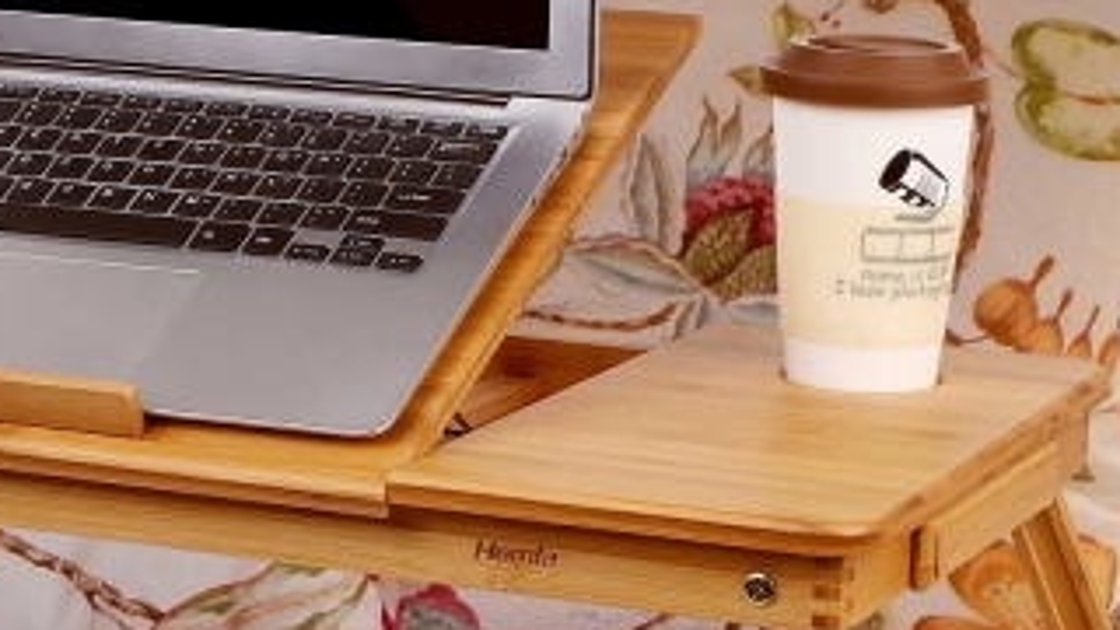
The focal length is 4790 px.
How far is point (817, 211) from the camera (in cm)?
192.7
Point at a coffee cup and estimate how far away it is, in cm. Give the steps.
Location: (869, 204)
Endpoints: (862, 390), (876, 36)
Size in the image = sqrt((876 - 862)^2 + (390 - 36)^2) = 354 px
Actual size: about 14.2 cm
Depth = focal length * actual size / size in the image = 4790 * 14.2 / 354 = 192.1 cm
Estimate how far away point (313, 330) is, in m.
1.956
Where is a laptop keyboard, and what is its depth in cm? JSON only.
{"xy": [169, 169], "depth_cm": 206.7}
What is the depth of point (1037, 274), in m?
2.571
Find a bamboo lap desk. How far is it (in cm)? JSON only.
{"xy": [519, 523], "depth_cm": 187.1}
